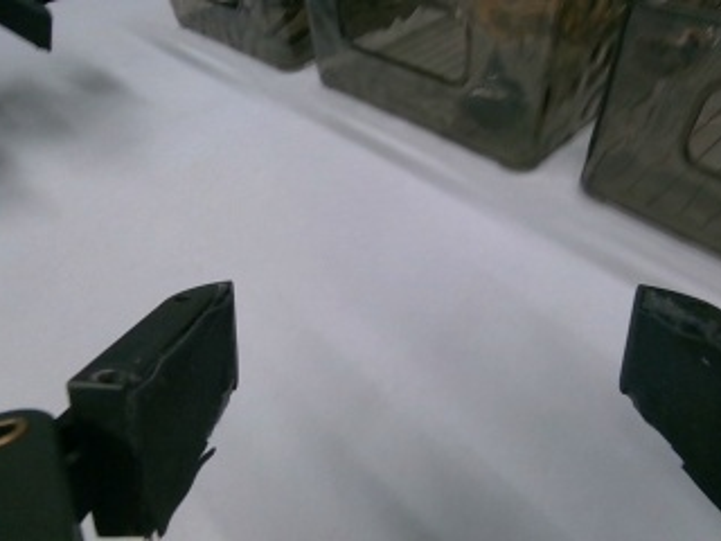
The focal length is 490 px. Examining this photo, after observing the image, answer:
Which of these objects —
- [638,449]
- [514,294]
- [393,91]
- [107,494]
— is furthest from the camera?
[393,91]

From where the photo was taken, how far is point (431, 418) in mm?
144

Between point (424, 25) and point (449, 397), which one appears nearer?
point (449, 397)

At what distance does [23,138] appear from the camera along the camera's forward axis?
297mm

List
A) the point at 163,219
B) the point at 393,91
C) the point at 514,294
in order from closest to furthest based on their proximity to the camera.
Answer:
1. the point at 514,294
2. the point at 163,219
3. the point at 393,91

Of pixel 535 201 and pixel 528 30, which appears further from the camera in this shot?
pixel 535 201

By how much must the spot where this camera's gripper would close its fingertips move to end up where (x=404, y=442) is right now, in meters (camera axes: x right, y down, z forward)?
(-0.001, 0.043, 0.028)

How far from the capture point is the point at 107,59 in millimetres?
364

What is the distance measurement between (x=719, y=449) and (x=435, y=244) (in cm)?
13.0

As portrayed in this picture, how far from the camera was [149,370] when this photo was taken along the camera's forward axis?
0.066m

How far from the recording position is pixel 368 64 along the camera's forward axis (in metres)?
0.251

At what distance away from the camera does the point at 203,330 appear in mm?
80

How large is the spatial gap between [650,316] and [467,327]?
3.19 inches

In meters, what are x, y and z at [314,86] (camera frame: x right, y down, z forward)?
(-0.027, -0.110, 0.295)

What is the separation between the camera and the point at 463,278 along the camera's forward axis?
0.179m

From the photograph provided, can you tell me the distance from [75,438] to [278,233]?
0.495 feet

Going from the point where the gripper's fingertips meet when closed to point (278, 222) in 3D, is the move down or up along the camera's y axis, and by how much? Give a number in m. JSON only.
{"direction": "up", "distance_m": 0.028}

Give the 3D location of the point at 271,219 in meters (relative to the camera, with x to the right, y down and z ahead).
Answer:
(-0.039, -0.022, 0.216)

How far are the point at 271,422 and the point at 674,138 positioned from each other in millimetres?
161

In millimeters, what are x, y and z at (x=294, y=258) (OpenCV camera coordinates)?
(-26, -5, 198)

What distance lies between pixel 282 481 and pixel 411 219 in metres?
0.112

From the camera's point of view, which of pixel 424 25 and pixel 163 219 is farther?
pixel 424 25

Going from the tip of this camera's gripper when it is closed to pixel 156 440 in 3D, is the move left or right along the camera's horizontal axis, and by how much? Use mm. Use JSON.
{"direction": "left", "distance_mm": 41}

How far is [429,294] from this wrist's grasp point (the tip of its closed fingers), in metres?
0.065

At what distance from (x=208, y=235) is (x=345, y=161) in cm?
7.4

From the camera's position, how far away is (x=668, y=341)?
0.265 feet

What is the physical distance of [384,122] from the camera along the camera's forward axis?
25.7cm
